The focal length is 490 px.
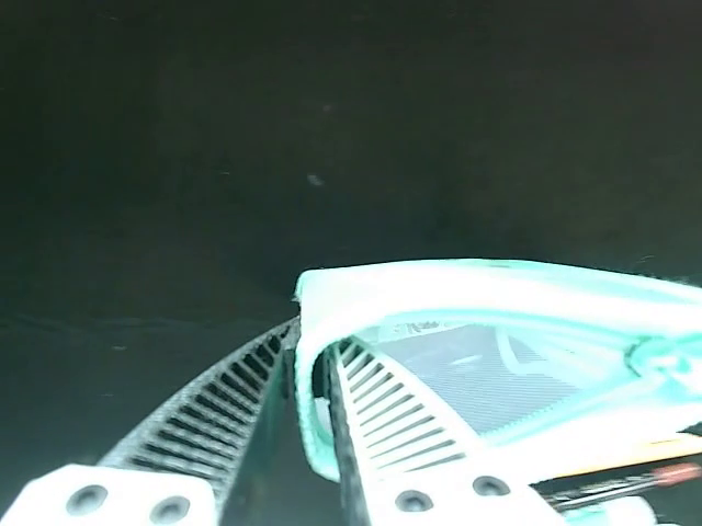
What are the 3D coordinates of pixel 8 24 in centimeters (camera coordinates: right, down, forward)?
(-23.5, -16.0, 33.6)

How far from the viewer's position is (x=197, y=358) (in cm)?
30.5

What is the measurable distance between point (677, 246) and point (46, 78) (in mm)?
434

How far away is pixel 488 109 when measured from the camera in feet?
1.104

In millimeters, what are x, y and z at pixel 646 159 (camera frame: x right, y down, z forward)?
(198, -66, 333)

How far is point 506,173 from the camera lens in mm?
329

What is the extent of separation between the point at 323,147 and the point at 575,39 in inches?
7.43

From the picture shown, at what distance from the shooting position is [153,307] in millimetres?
309

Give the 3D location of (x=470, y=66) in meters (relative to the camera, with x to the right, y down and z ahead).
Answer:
(0.081, -0.131, 0.339)

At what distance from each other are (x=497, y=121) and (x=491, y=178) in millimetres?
40

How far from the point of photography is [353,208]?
1.062ft

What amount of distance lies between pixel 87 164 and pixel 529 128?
29.4 cm

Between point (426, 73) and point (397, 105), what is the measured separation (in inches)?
1.17

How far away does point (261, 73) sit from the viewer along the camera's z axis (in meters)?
0.335

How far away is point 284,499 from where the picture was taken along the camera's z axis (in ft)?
0.968

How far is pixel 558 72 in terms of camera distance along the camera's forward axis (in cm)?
34.1

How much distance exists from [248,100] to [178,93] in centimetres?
4.7

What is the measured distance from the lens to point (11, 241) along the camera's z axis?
31.6cm
